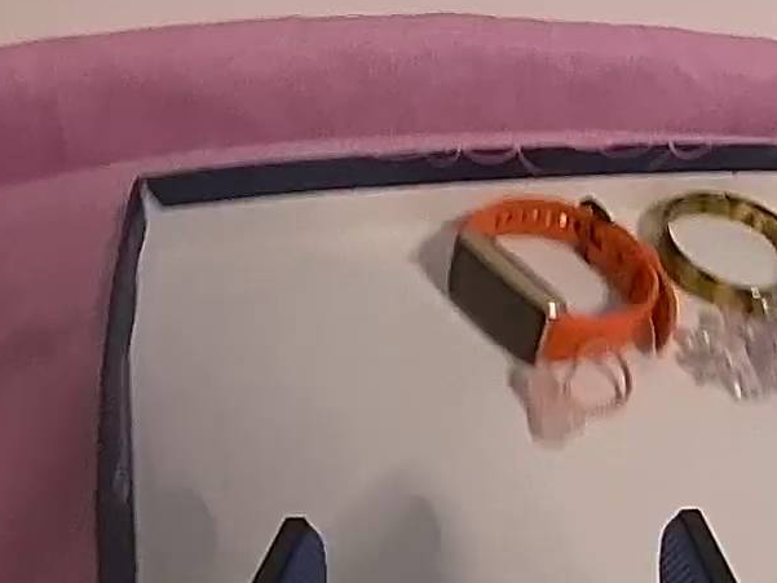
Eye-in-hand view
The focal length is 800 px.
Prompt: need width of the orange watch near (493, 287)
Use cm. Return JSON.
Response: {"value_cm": 6.8}

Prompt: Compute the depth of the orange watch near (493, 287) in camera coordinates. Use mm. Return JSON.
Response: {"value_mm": 230}

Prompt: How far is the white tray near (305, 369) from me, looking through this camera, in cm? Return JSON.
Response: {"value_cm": 22.1}

